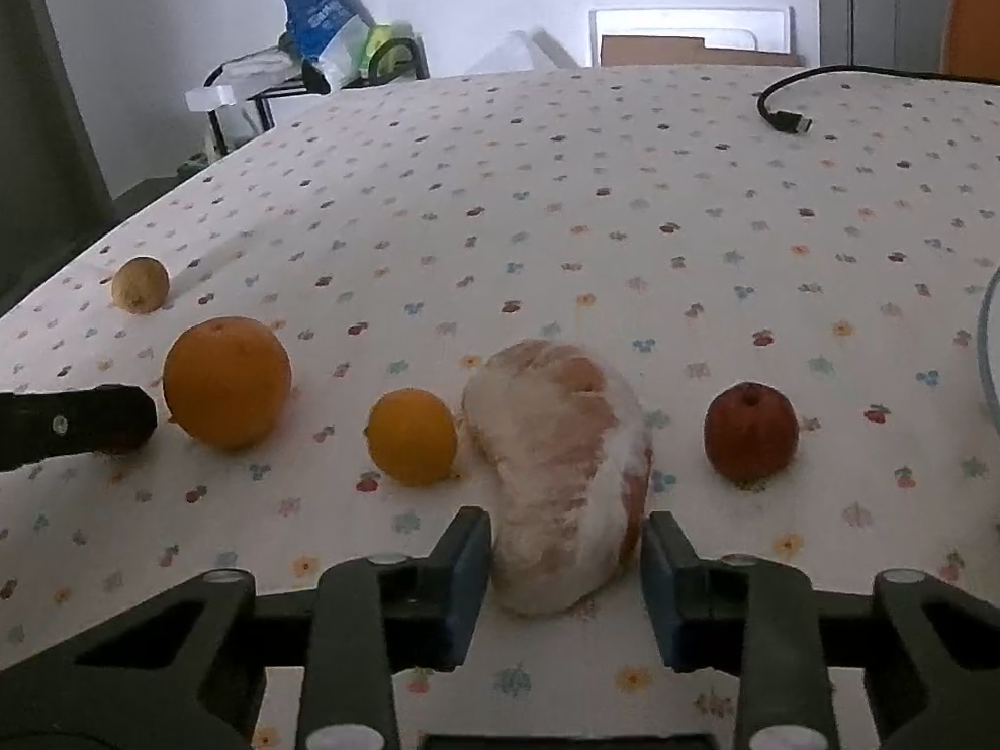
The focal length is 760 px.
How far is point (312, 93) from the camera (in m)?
1.88
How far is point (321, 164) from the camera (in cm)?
42.0
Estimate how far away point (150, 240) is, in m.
0.37
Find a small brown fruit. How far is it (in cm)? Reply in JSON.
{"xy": [751, 429], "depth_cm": 17.8}
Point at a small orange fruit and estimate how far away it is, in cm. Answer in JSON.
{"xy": [230, 378], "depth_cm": 20.7}
